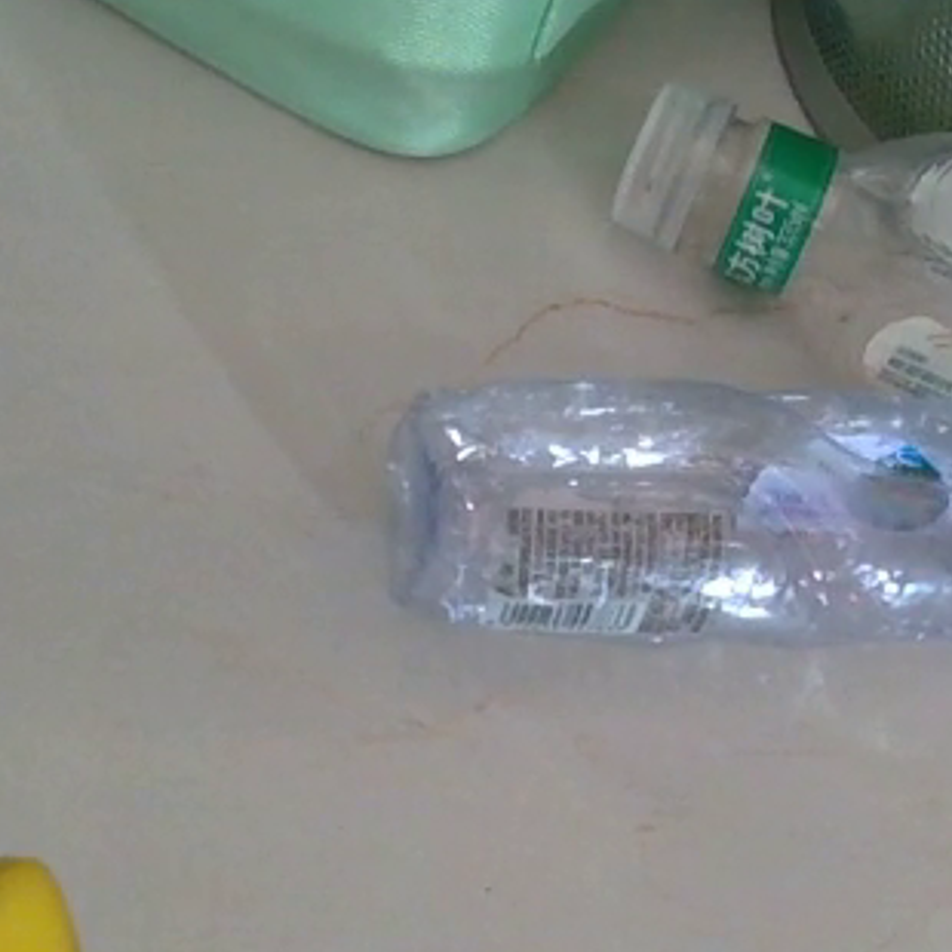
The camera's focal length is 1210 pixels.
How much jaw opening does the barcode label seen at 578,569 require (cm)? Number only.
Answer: 2.4
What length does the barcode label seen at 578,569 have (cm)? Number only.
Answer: 4.0
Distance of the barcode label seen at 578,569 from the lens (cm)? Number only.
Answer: 22.2
